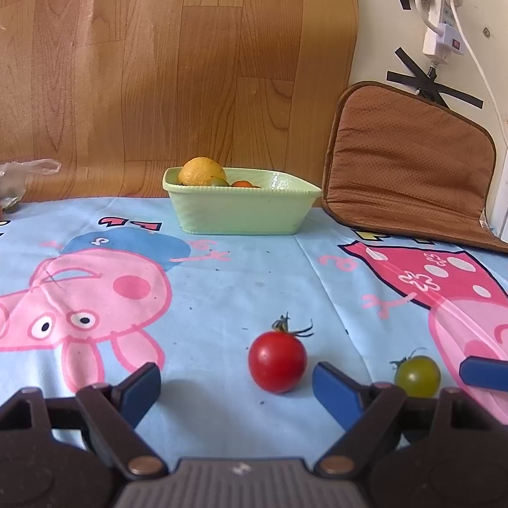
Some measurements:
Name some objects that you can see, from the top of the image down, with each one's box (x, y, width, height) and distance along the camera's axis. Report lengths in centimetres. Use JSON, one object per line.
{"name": "orange fruit", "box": [177, 157, 50, 29], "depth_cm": 36.8}
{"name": "light green basket", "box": [162, 168, 160, 67], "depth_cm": 31.7}
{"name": "red tomato", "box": [248, 316, 62, 78], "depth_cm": 14.8}
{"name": "green tomato", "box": [394, 355, 47, 43], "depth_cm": 14.7}

